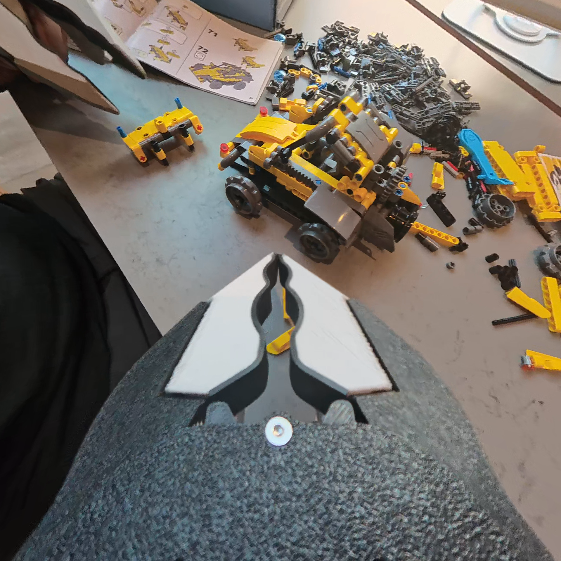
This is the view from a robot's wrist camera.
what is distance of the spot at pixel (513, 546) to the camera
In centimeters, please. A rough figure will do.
Maybe 4 cm.
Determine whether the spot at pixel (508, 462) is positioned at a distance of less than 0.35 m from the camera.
Yes.
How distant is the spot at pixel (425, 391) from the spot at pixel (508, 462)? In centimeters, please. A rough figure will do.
The distance is about 22 cm.
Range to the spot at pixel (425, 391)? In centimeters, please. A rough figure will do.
About 6 cm.
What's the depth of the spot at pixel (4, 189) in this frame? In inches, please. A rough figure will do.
That's 37 in.
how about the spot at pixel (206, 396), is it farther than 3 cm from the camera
Yes.
